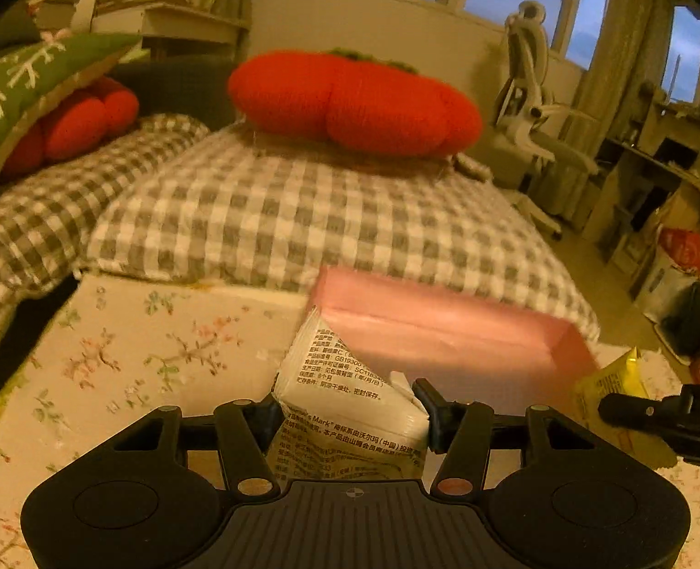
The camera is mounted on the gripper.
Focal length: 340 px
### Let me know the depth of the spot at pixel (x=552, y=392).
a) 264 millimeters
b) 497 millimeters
a

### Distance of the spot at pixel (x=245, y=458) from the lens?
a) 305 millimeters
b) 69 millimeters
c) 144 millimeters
b

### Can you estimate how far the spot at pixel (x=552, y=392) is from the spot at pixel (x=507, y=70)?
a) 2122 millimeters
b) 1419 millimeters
a

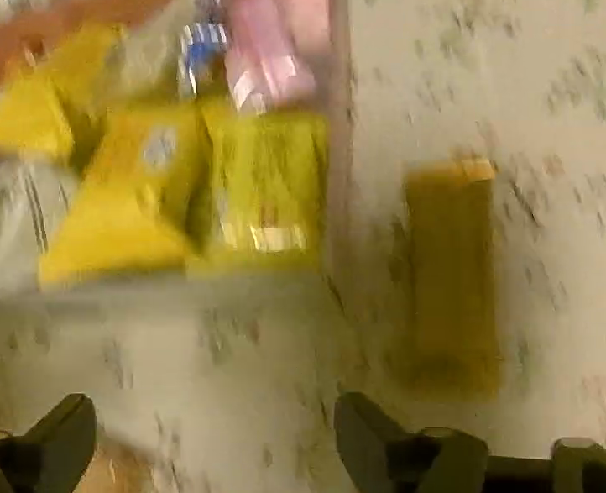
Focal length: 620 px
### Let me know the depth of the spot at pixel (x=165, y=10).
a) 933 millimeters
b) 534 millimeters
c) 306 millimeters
c

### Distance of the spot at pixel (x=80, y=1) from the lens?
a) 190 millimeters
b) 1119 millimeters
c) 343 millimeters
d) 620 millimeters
c

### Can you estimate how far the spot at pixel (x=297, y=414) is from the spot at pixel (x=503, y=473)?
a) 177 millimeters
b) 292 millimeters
a

